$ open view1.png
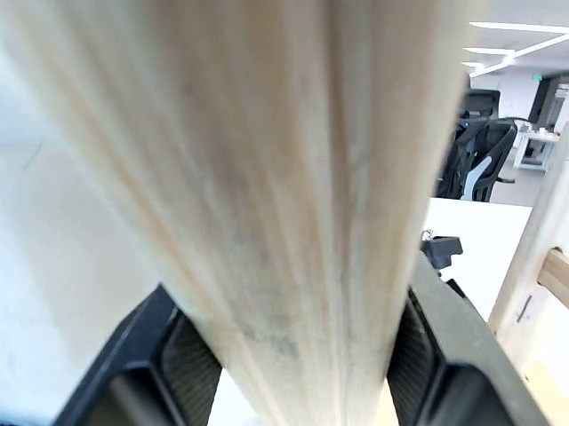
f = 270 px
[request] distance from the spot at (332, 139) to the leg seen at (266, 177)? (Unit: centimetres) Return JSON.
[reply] {"answer_cm": 1.7}
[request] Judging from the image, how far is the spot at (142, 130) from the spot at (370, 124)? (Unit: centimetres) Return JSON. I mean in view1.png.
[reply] {"answer_cm": 5.2}
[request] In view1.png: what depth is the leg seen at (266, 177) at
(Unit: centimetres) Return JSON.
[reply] {"answer_cm": 6.2}
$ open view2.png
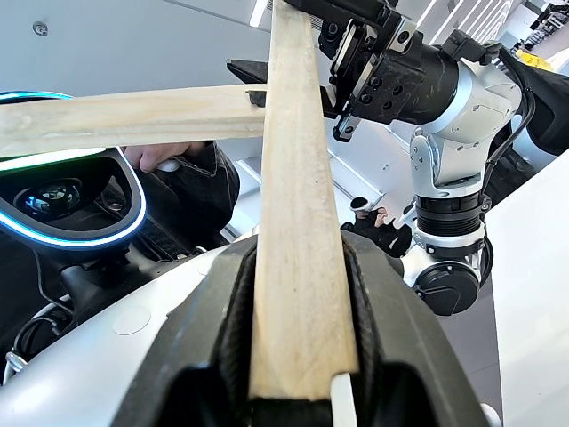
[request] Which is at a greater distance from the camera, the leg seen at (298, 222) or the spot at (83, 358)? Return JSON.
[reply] {"answer": "spot at (83, 358)"}
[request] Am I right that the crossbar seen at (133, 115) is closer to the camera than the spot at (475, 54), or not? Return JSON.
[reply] {"answer": true}
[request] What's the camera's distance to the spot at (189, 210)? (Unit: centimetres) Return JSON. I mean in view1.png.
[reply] {"answer_cm": 6.8}
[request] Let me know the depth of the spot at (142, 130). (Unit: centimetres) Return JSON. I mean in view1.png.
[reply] {"answer_cm": 6.3}
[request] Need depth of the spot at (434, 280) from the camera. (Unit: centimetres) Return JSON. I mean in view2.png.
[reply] {"answer_cm": 30.1}
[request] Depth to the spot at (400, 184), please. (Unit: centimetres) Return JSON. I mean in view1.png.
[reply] {"answer_cm": 6.3}
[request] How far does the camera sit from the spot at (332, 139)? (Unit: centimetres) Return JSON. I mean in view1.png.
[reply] {"answer_cm": 6.0}
